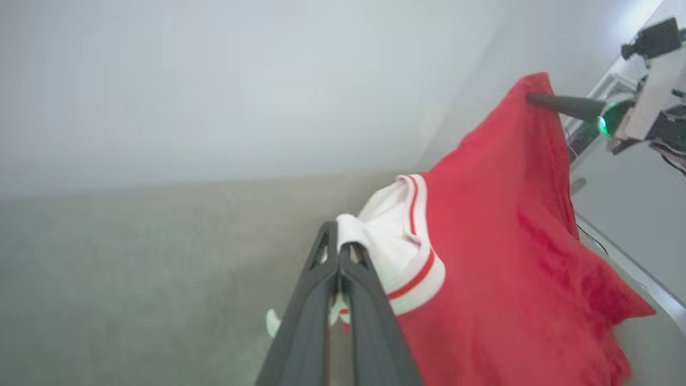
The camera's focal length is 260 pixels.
Give me the depth of the spot at (233, 254). Answer: approx. 0.225m
Taking depth into account, what's the distance between the spot at (233, 254) and the spot at (212, 267)? Answer: approx. 0.020m
What distance separates the spot at (239, 358) from the camera? Answer: approx. 0.169m
Tell me the distance from the camera to the spot at (186, 341). Answer: approx. 0.167m
Please determine how far apart the spot at (186, 341) and the spot at (239, 358) are. Answer: approx. 0.036m
In this photo, does the spot at (75, 305) lie less than 0.08m from the point the shot was taken from? Answer: no
Given the spot at (342, 201) and the spot at (198, 258), return the one closer to the camera. Answer: the spot at (198, 258)
What's the camera's distance to the spot at (212, 267)? Answer: approx. 0.210m
